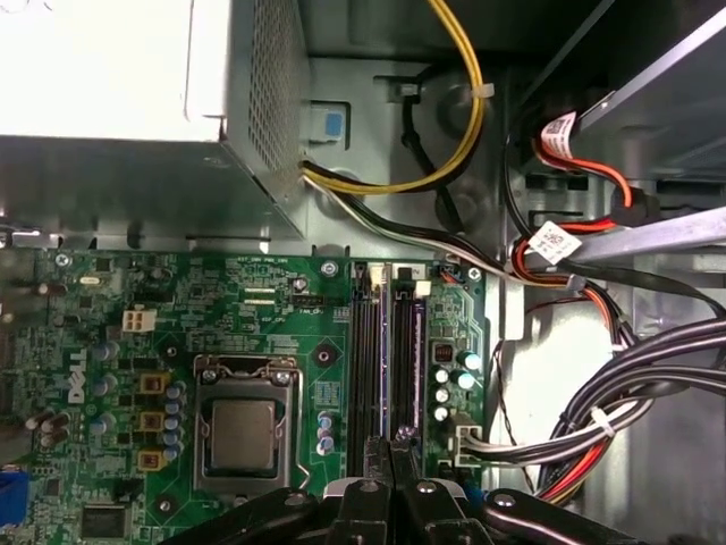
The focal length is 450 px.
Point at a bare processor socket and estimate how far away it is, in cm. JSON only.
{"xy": [244, 438], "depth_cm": 21.5}
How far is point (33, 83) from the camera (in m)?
0.08
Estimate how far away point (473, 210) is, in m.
0.24
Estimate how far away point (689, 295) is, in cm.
16.1
